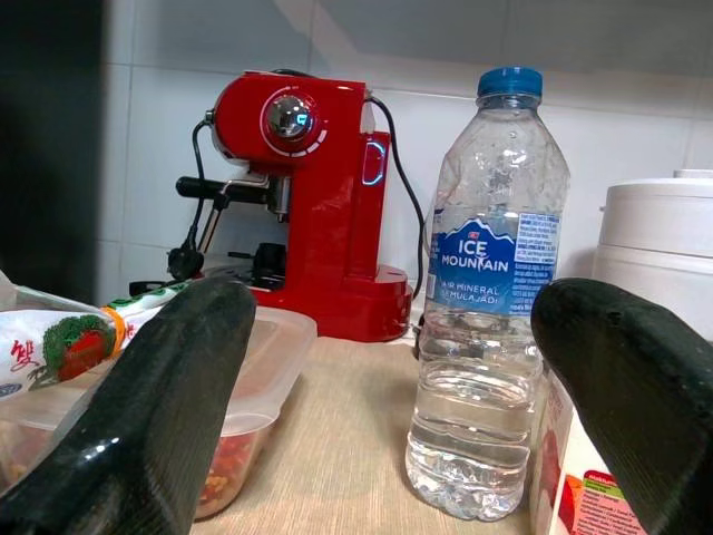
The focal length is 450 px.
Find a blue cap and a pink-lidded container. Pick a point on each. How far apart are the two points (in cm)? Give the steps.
Blue cap: at (504, 80), depth: about 21.5 cm
Pink-lidded container: at (283, 334), depth: about 29.8 cm
Gap in the image plane: about 18.0 cm
Depth gap = 29.8 - 21.5 = 8.3 cm
Total distance = sqrt(gap in the image plane^2 + depth gap^2) = sqrt(18.0^2 + 8.3^2) = 19.8 cm
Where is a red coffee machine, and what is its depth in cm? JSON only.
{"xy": [315, 155], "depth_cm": 48.5}
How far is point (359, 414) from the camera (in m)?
0.32
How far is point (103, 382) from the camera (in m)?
0.06
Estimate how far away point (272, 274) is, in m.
0.62
